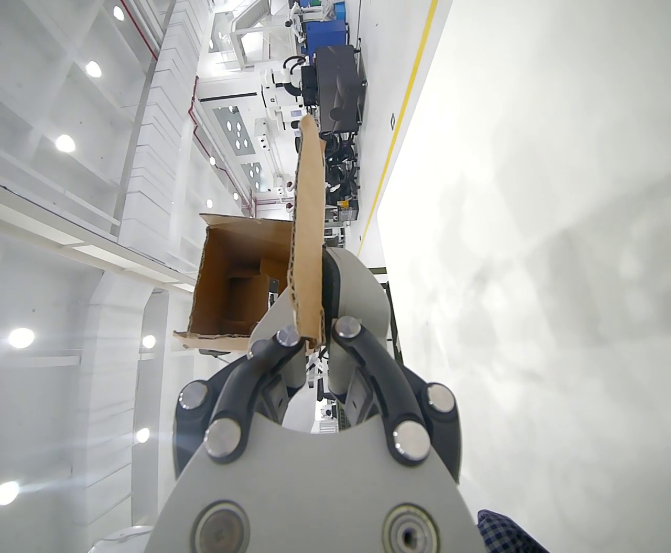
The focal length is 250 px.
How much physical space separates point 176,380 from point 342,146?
15.441 ft

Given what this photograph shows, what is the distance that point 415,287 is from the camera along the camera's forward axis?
0.52m

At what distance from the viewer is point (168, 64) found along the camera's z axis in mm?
4420

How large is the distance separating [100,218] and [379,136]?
4.04 metres

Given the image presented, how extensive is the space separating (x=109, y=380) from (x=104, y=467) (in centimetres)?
110.7

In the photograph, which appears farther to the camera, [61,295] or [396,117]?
[61,295]

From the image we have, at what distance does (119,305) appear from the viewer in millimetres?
3621

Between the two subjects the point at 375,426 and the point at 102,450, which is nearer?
the point at 375,426

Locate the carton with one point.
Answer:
(237, 277)

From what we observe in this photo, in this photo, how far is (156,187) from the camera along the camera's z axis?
165.19 inches

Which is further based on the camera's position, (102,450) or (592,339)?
(102,450)

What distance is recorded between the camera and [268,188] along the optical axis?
6662mm

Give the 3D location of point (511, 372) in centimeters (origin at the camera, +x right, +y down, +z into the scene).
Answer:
(19.7, 11.4, 25.5)

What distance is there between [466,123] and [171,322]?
204.13 inches

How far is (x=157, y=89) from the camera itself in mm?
4273

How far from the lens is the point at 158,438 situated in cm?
367.9

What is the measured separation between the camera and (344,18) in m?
3.31

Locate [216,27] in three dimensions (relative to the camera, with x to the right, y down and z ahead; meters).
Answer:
(-2.621, -5.631, 5.527)
